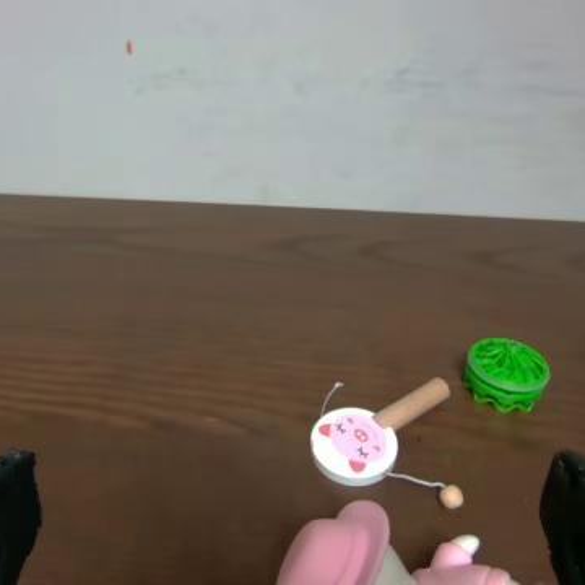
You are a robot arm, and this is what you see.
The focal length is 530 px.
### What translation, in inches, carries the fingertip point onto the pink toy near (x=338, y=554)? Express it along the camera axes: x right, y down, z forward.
(0.8, 2.6, 4.2)

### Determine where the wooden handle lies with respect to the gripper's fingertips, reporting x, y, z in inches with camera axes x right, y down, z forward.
(3.7, 1.2, 9.5)

